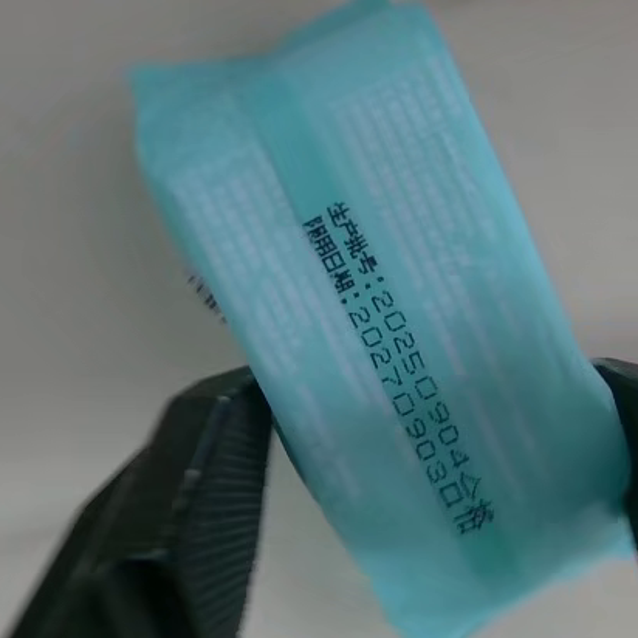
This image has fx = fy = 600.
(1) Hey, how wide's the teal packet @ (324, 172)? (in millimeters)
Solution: Probably around 41mm.
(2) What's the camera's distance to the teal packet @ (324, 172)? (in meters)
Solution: Close to 0.079m.
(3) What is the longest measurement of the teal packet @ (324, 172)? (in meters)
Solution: I'd put the teal packet @ (324, 172) at 0.083m.
